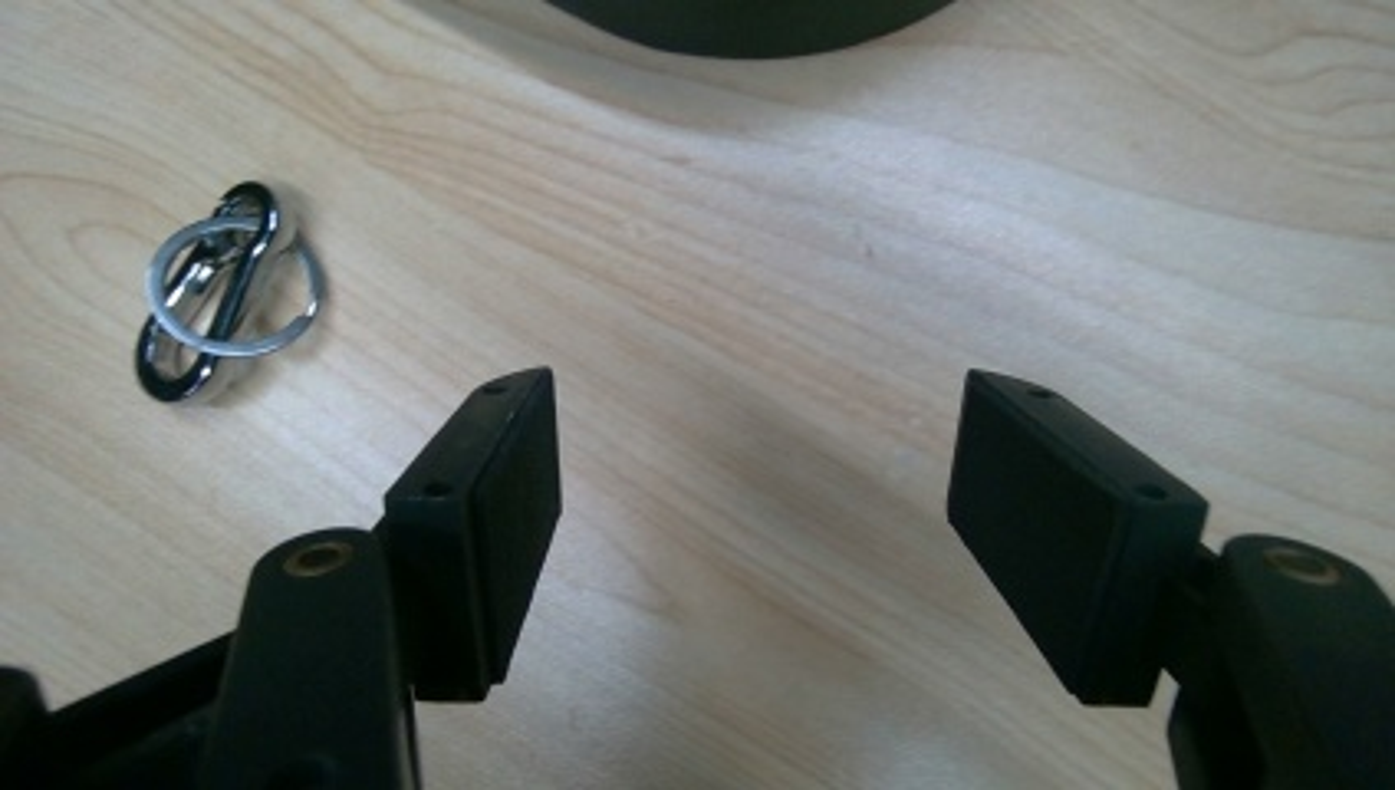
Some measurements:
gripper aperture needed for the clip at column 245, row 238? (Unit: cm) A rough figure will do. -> Something like 3 centimeters.
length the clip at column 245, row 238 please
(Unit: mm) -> I make the clip at column 245, row 238 about 39 millimeters.
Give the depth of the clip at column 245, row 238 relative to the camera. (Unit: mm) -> About 143 millimeters.
